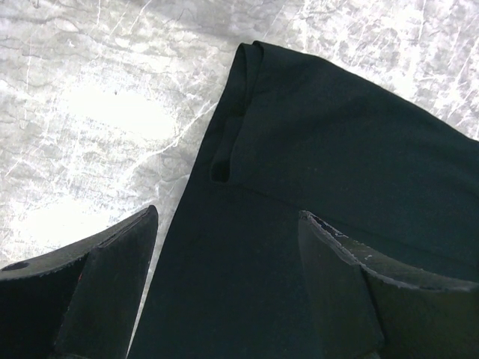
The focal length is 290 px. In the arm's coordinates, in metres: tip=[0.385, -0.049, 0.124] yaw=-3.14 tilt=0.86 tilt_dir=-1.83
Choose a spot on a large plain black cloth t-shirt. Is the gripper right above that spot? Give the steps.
Large plain black cloth t-shirt: pixel (303, 134)
Going straight down, the gripper lands at: (195, 194)
Gap right in the picture ≈ 0.097 m
Gap up in the picture ≈ 0.053 m
Picture right, in the arm's axes = (cos(yaw), sin(yaw)) = (cos(-3.14), sin(-3.14)) = (-1.000, -0.002)
Picture up, in the arm's axes = (-sin(yaw), cos(yaw)) = (0.002, -1.000)
Move = gap right * picture right + gap up * picture up = 0.097 * (-1.000, -0.002) + 0.053 * (0.002, -1.000) = (-0.097, -0.053) m
Goal = tip + move = (0.385, -0.049) + (-0.097, -0.053) = (0.288, -0.102) m
Distance to move = sqrt((-0.097)^2 + (-0.053)^2) = 0.111 m
Lined up (within 0.02 m)? 0.111 >= 0.02, so no
